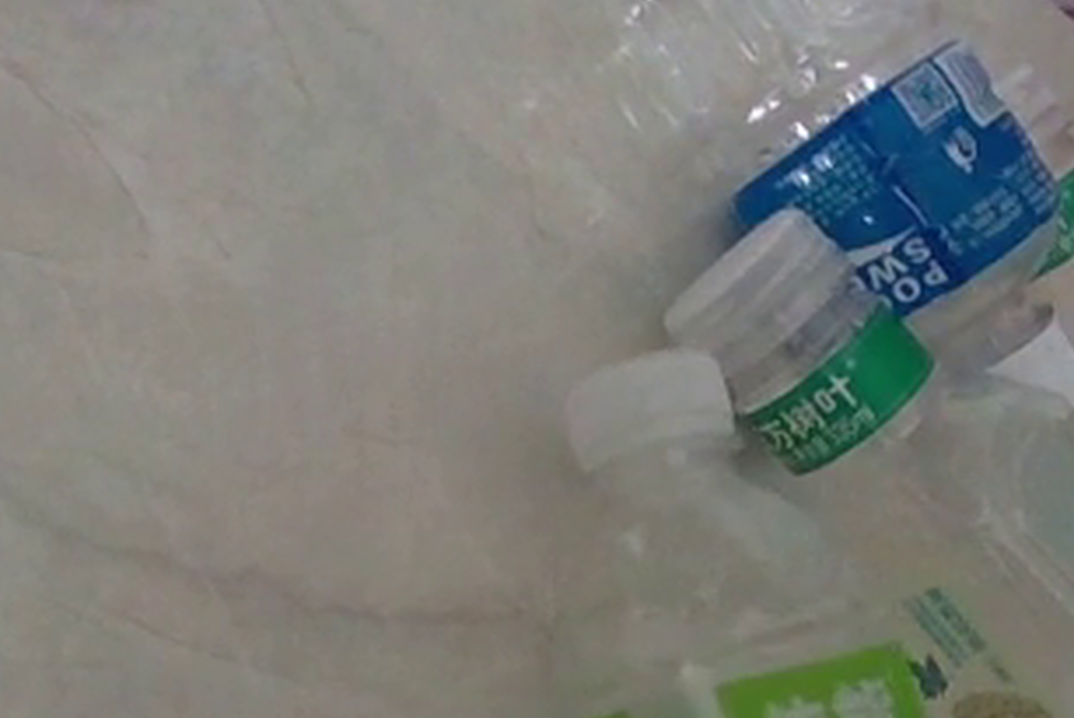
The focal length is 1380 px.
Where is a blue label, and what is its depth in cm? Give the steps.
Location: (928, 183)
Edges: (842, 117), (955, 290)
Apparent size = sqrt((955 - 842)**2 + (290 - 117)**2) = 207 px
Actual size ~ 4.6 cm
Distance from the camera = focal length * actual size / apparent size = 1380 * 4.6 / 207 = 30.7 cm
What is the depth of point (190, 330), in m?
0.274
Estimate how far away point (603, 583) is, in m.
0.271
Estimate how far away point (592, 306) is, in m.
0.324
